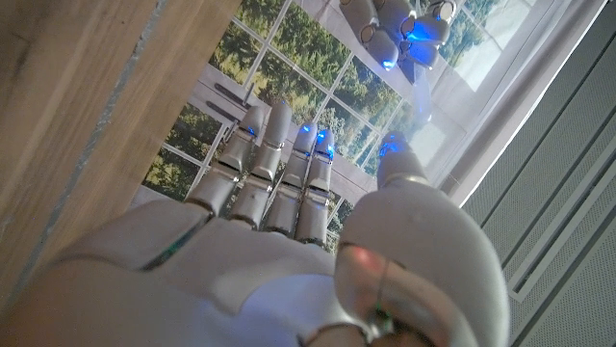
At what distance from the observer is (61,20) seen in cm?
17.5

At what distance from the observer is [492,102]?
0.692 meters

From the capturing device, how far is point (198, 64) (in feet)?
1.550

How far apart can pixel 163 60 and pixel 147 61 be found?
0.039 metres

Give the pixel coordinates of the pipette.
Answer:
(422, 96)

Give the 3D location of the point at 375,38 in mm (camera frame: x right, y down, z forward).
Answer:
(45, -92, 151)

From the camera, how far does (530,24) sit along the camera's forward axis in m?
0.655

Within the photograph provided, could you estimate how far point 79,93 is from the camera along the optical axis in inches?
8.99

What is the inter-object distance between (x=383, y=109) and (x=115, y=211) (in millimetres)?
719

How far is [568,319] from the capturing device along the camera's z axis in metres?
0.869

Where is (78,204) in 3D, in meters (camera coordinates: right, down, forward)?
(-0.366, 0.035, 0.338)

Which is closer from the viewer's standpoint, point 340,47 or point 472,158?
point 340,47

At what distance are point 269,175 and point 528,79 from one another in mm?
970

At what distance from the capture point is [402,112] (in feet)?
2.118

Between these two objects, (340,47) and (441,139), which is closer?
(340,47)

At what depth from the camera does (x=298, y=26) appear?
0.539 meters

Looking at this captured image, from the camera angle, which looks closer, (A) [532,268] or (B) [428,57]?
(B) [428,57]

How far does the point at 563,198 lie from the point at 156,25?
165.8cm
